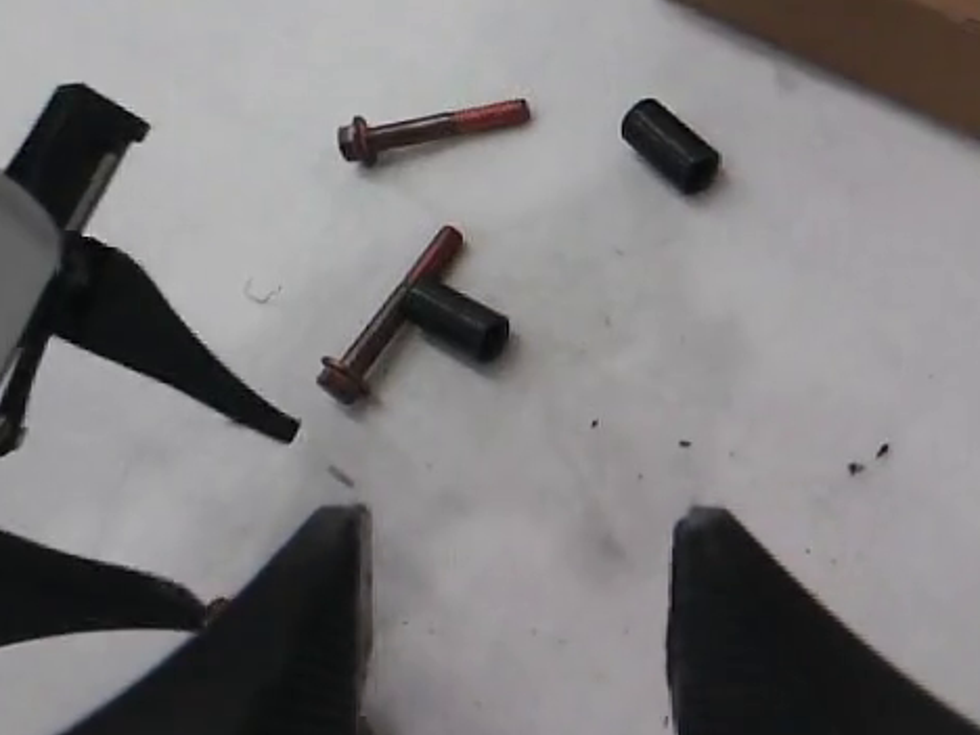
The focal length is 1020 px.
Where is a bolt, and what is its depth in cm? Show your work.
Position in the image: (363, 139)
Endpoints: (338, 144), (527, 122)
Span in the image = sqrt((527 - 338)**2 + (144 - 122)**2) = 190 px
Actual span ~ 7.4 cm
Depth = focal length * actual span / span in the image = 1020 * 7.4 / 190 = 39.7 cm
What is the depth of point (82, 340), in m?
0.230
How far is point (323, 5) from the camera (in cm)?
45.6
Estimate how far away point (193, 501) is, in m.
0.363
